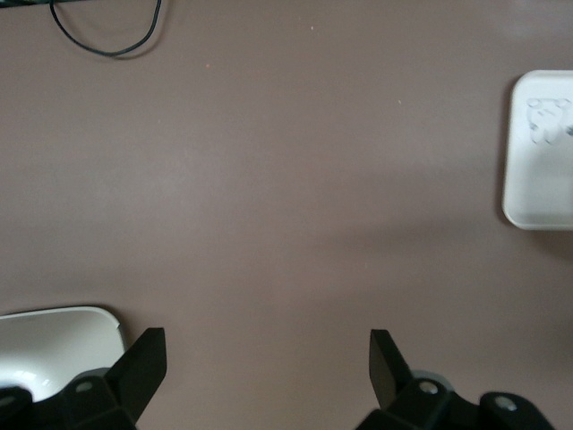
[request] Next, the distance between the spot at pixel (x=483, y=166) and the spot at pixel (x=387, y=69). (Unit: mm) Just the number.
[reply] 200
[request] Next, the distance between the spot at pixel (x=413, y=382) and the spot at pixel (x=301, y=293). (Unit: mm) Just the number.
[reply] 418
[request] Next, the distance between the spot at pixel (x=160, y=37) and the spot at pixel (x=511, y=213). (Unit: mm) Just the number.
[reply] 564
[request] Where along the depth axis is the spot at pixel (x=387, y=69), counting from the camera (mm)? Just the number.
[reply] 489
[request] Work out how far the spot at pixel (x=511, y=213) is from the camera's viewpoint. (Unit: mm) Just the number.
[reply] 508
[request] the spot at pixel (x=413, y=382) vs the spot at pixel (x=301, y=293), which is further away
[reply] spot at pixel (x=301, y=293)
